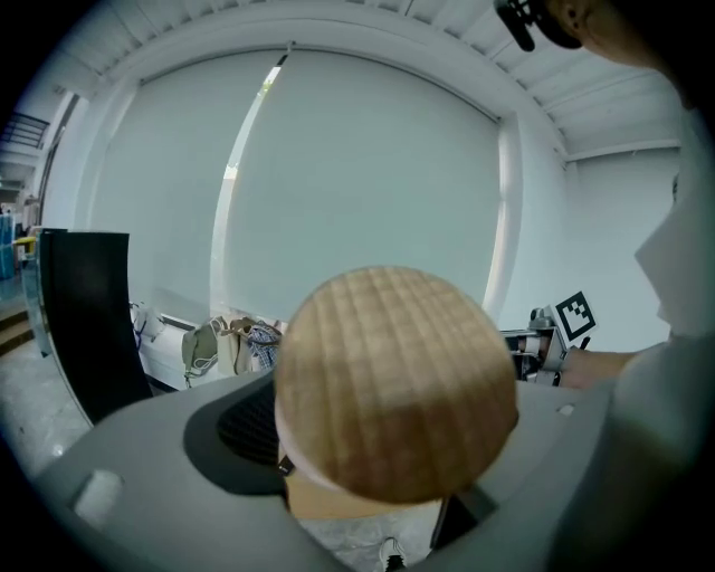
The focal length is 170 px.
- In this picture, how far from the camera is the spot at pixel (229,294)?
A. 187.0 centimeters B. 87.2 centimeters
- B.
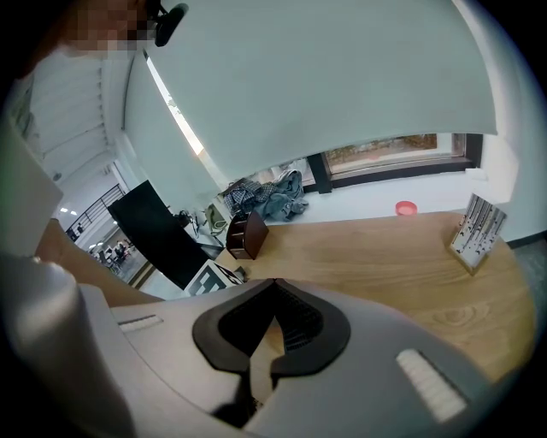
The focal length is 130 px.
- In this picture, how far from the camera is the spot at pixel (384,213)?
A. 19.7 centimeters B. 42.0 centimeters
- B.
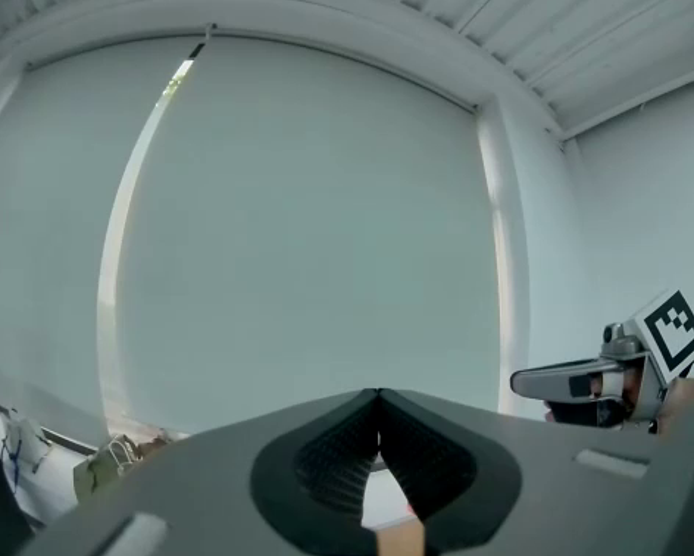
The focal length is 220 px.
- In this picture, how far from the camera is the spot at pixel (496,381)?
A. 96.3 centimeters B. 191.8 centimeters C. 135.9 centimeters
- A.
